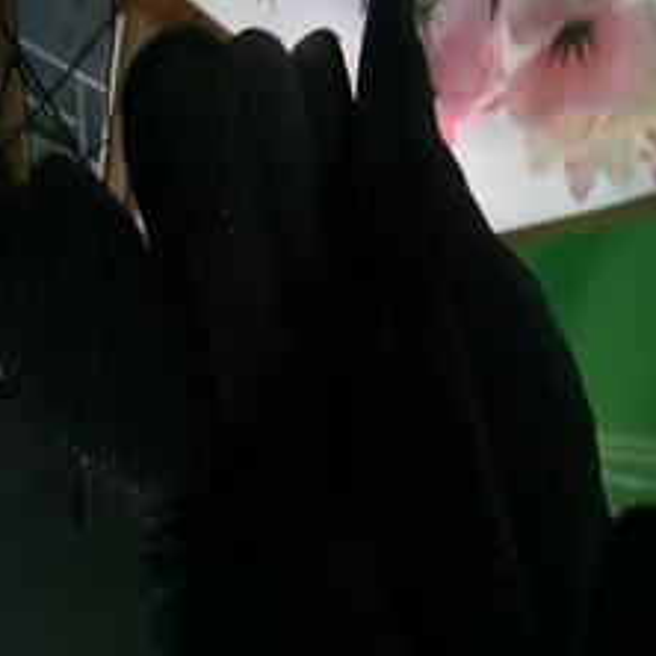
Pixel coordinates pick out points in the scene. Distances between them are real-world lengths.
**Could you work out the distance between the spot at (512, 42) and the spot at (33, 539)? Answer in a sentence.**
As the crow flies, the spot at (512, 42) to the spot at (33, 539) is 76.2 centimetres.

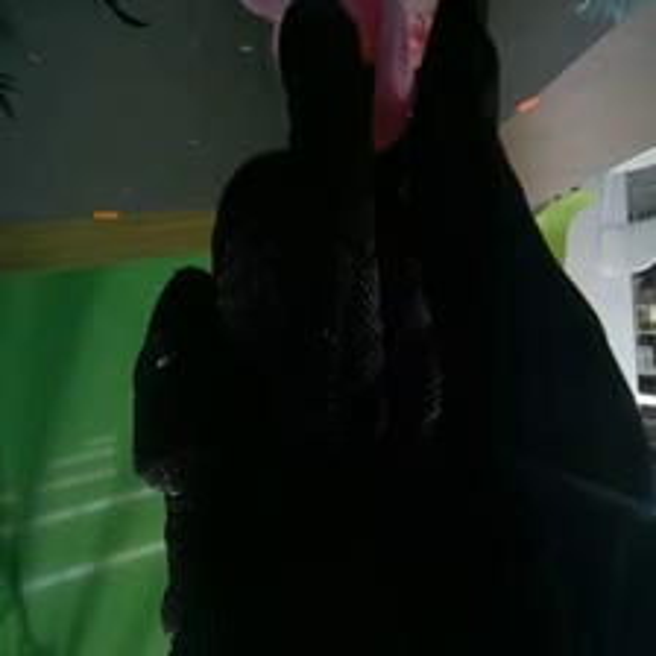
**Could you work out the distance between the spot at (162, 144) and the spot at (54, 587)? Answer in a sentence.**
As the crow flies, the spot at (162, 144) to the spot at (54, 587) is 133.4 centimetres.

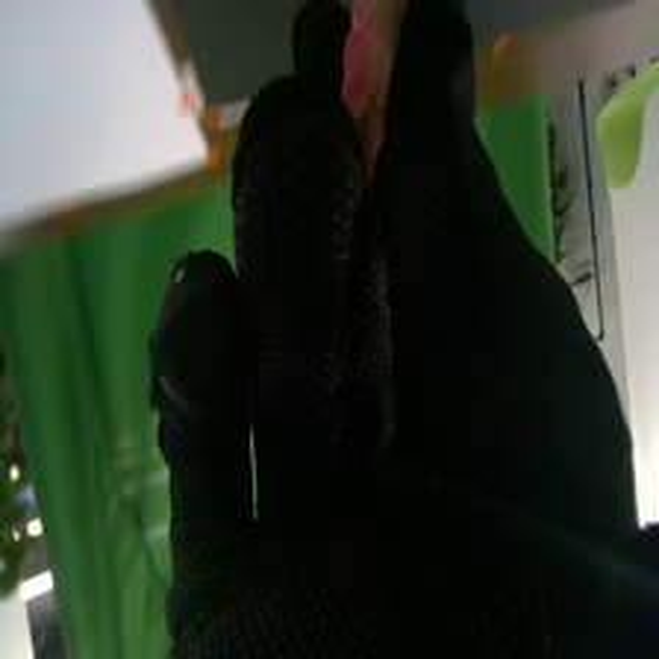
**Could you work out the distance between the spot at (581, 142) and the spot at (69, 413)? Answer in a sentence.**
As the crow flies, the spot at (581, 142) to the spot at (69, 413) is 318.1 centimetres.

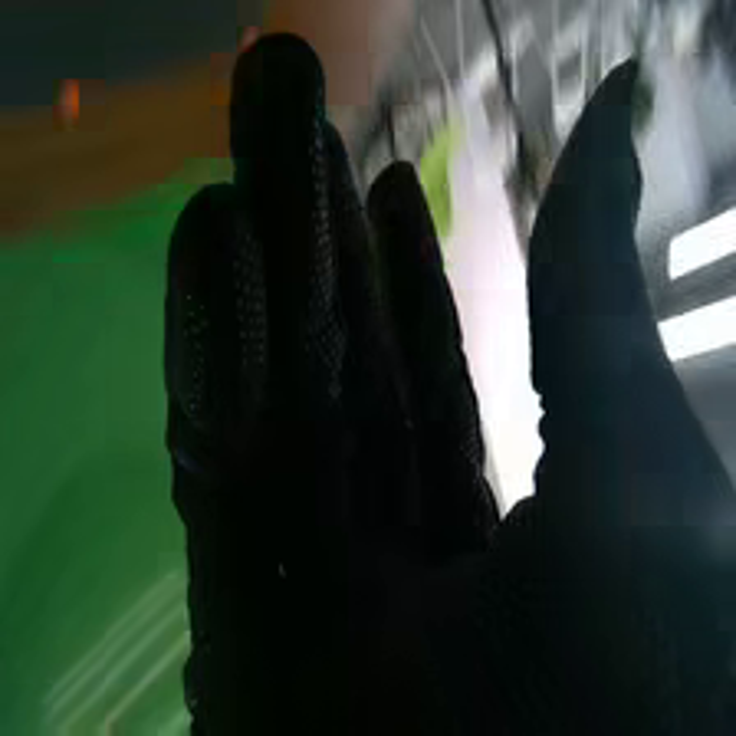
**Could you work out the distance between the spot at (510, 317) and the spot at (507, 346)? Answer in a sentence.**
As the crow flies, the spot at (510, 317) to the spot at (507, 346) is 16.8 centimetres.

